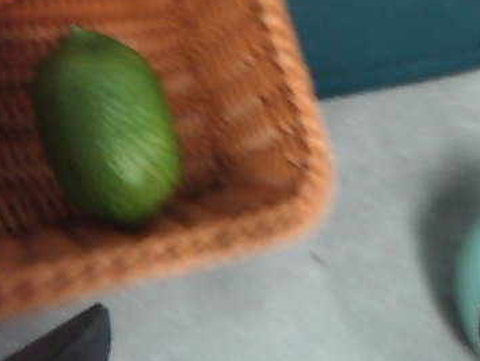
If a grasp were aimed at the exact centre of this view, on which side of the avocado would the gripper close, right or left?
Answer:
right
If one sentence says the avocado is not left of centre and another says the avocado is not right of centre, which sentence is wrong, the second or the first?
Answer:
the first
